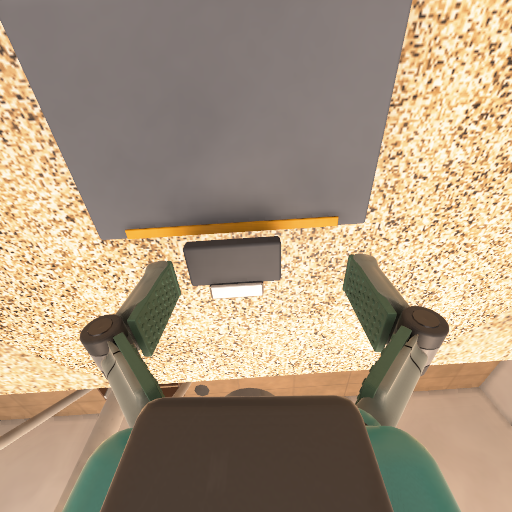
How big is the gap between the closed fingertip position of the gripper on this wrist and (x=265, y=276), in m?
0.02

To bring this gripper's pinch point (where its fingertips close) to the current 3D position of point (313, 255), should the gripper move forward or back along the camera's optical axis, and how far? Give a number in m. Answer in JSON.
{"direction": "forward", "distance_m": 0.099}

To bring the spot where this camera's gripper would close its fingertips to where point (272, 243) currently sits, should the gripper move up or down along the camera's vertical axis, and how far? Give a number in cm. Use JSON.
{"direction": "up", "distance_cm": 1.8}

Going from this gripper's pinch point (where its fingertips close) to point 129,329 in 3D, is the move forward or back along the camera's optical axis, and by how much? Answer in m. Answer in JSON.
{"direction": "back", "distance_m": 0.034}

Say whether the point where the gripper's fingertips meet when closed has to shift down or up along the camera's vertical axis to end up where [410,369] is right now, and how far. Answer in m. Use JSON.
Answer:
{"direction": "down", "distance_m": 0.027}

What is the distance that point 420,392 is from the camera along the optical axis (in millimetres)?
2062

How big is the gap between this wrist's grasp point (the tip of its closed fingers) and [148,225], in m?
0.08

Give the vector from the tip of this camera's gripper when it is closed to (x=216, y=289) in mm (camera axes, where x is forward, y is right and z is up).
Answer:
(18, -28, -12)

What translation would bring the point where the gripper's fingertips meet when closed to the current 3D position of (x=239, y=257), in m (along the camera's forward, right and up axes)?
(0.009, -0.013, 0.010)

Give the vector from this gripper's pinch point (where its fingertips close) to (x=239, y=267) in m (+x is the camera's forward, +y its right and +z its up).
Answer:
(0.013, -0.013, 0.003)

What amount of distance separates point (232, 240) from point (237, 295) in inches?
1.50

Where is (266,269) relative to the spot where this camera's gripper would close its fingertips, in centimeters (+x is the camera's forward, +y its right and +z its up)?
(1.5, 0.4, 0.2)

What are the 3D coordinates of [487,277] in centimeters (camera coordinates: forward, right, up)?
(26.0, 25.6, -2.4)

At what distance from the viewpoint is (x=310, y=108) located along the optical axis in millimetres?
123

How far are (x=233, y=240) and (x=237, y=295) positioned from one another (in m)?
0.04

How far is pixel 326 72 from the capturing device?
0.12 metres

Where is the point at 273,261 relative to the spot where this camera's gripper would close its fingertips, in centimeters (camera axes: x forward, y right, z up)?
(1.2, 0.9, 0.7)

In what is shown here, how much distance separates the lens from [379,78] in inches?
4.60

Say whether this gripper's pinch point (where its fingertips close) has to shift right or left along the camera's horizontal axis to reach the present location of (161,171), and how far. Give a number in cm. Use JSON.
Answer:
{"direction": "left", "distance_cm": 5.7}

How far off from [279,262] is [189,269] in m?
0.06
